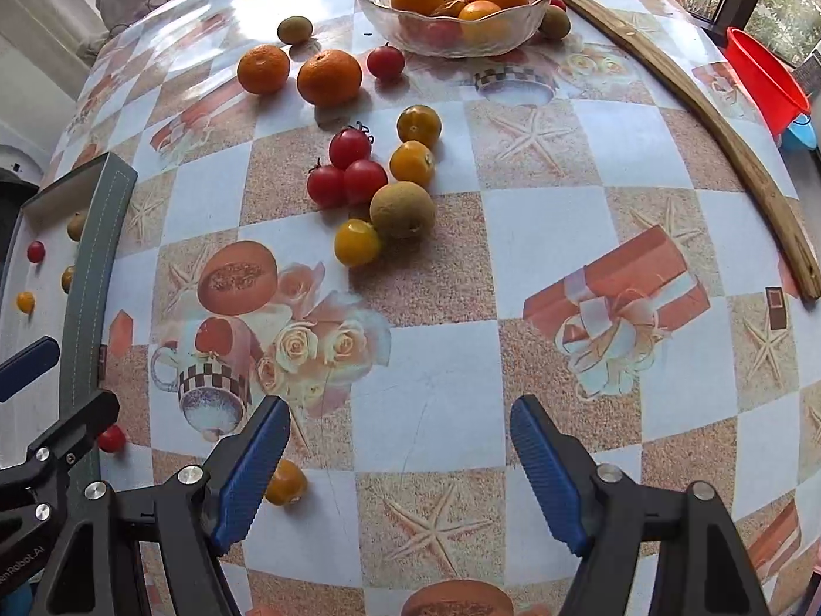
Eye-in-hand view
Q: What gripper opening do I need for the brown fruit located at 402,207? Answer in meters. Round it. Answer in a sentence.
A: That'd be about 0.03 m.
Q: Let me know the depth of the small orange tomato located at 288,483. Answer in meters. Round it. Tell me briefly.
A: 0.14 m, roughly.
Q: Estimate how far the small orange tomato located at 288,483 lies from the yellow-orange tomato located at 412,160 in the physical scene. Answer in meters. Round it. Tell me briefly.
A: Just about 0.15 m.
